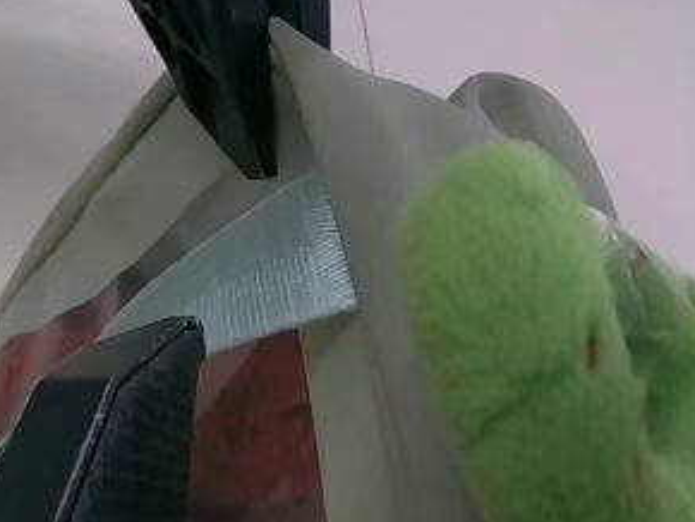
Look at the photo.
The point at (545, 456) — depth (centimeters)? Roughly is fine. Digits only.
9
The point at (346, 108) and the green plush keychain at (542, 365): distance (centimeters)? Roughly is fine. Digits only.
6
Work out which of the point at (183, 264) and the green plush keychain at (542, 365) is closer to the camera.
green plush keychain at (542, 365)
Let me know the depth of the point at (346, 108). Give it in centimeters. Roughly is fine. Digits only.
14
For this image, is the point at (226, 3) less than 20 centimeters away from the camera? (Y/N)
Y
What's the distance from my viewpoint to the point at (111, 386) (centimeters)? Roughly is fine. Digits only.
8
